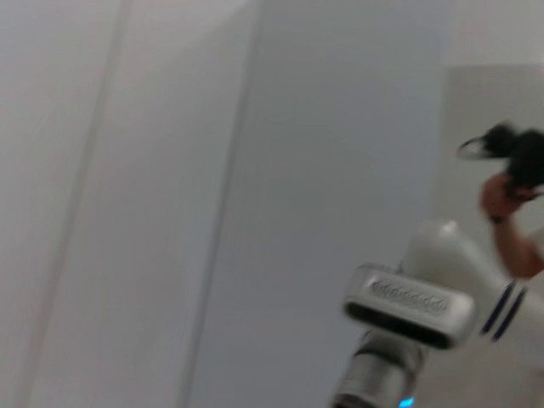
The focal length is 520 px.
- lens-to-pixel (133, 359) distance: 78.0 centimetres.
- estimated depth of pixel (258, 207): 104.0 centimetres.
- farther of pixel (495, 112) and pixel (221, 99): Pixel (495, 112).
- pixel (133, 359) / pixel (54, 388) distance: 16.2 centimetres.
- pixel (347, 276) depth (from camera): 95.7 centimetres.
